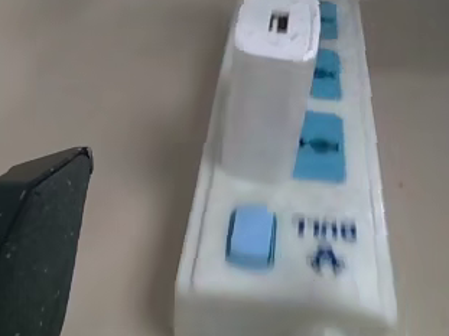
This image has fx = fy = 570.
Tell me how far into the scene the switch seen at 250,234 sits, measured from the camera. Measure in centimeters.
It's 15.5 centimeters away.
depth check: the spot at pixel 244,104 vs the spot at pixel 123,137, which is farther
the spot at pixel 123,137
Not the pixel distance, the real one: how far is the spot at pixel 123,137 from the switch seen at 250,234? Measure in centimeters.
Roughly 8.6 centimeters in a straight line.
